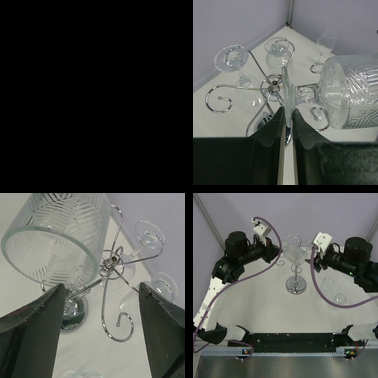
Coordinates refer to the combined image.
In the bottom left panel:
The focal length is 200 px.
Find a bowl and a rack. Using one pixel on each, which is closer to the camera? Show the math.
Bowl: pixel (56, 224), depth ≈ 12.2 cm
Rack: pixel (110, 262), depth ≈ 33.5 cm
Comparison: 12.2 < 33.5
Closer to the camera: bowl
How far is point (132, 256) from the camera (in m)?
0.768
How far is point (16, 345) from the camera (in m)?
0.068
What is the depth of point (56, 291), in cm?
12.3
